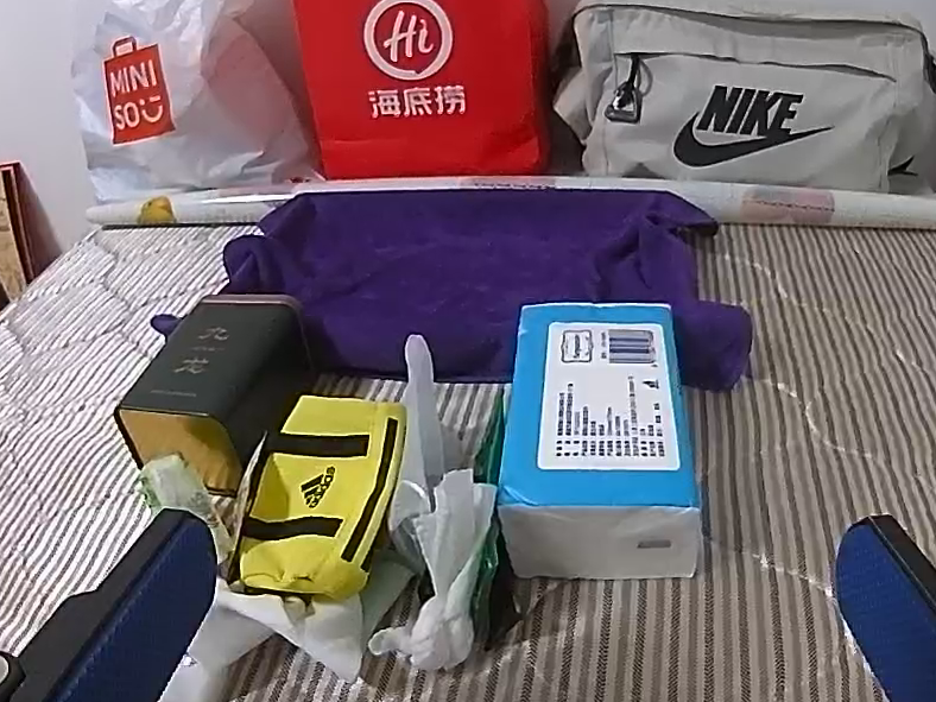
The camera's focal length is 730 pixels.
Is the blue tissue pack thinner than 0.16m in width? yes
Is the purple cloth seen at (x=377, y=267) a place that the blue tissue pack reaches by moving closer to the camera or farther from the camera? farther
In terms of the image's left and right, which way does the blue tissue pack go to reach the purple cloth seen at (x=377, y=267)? left
